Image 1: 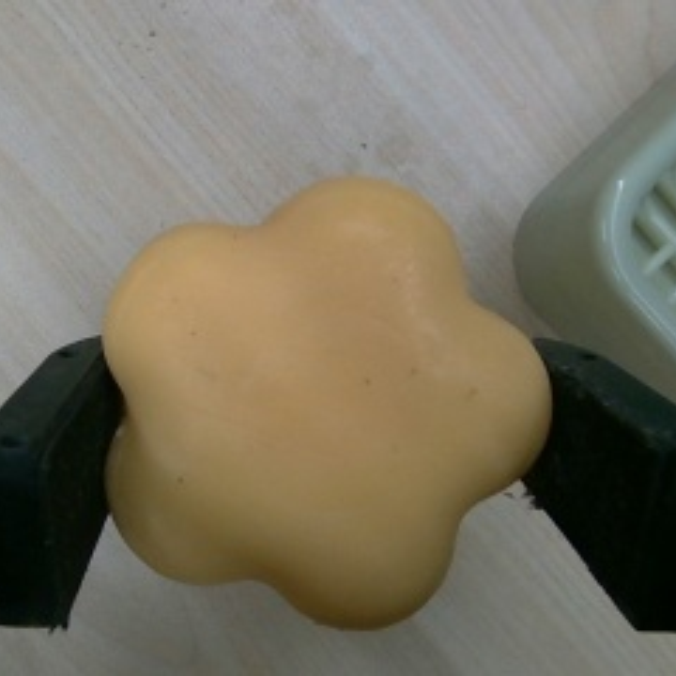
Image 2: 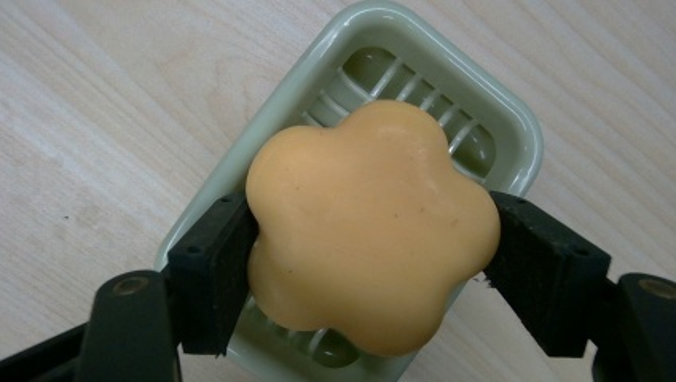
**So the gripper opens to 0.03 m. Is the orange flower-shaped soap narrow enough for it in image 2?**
no

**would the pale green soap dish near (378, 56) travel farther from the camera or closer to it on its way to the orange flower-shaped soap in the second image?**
closer

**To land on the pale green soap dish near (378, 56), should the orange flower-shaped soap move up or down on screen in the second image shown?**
up

